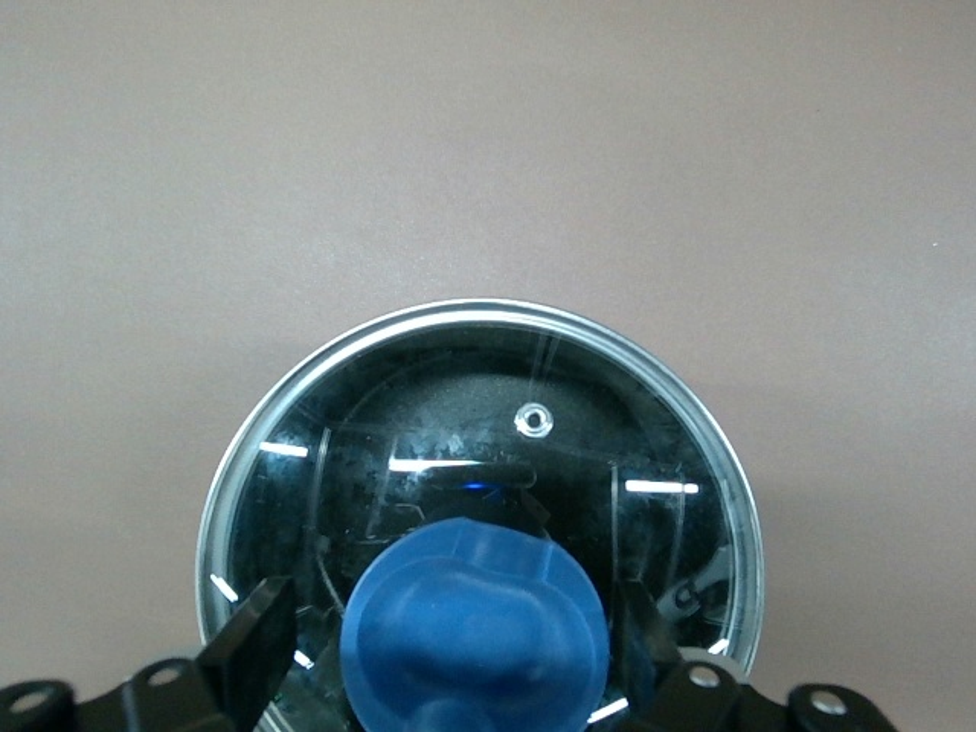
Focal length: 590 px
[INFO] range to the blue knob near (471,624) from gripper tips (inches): 1
